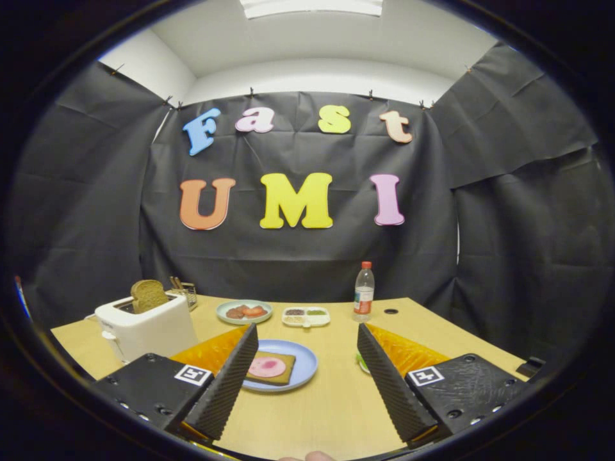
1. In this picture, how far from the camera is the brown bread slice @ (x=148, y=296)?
12 in
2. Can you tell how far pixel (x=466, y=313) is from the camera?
30 in
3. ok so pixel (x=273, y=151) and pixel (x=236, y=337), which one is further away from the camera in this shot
pixel (x=273, y=151)
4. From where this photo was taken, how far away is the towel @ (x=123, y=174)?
I can't find the towel in this picture.
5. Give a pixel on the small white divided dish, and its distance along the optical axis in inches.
(x=305, y=315), 26 in
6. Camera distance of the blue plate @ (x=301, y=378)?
12 in
